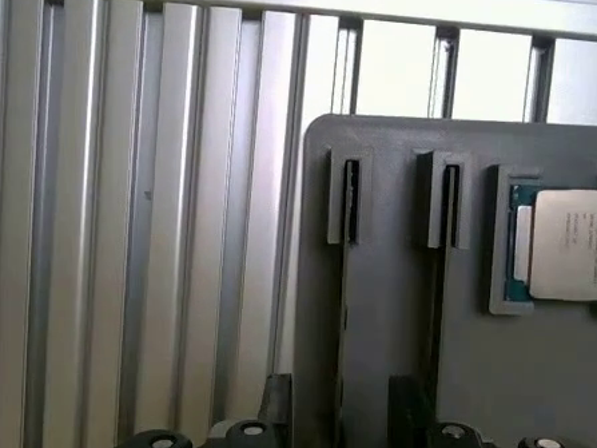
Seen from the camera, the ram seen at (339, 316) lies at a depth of eight inches.
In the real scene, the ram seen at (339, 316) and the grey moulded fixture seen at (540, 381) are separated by three inches, point to point.
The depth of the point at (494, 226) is eight inches.
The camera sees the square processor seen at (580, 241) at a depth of eight inches.
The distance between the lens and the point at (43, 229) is eight inches.
